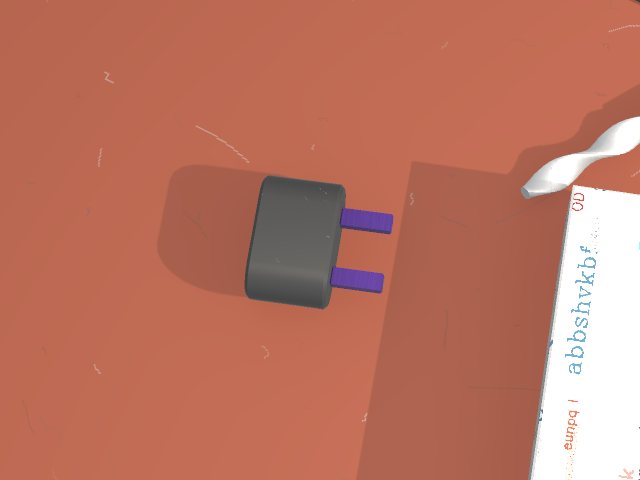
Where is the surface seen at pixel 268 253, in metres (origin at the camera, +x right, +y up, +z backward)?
(-0.018, -0.005, -0.560)

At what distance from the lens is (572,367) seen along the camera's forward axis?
1.724ft

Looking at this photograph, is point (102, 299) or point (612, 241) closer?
point (612, 241)

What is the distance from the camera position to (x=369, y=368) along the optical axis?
568 millimetres

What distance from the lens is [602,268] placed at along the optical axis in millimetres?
535

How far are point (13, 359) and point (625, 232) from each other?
220 mm

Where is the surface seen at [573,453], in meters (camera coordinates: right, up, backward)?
(0.081, -0.068, -0.517)

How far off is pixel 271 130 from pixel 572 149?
0.111m

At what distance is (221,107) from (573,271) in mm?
151

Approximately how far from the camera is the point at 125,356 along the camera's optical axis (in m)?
0.576

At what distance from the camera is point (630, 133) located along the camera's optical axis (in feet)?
1.899

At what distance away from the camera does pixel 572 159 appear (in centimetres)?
57.5

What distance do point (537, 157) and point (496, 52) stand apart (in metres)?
0.044

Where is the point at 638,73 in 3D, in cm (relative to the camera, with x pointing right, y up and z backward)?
(11.7, 6.1, -59.4)

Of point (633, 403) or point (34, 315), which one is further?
point (34, 315)

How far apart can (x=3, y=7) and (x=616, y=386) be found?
27.6 centimetres

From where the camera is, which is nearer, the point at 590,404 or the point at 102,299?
the point at 590,404

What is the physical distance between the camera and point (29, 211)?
59.5cm

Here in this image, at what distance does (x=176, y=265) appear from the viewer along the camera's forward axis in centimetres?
58.5

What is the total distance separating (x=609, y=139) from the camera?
1.899 feet

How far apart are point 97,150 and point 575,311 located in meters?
0.190
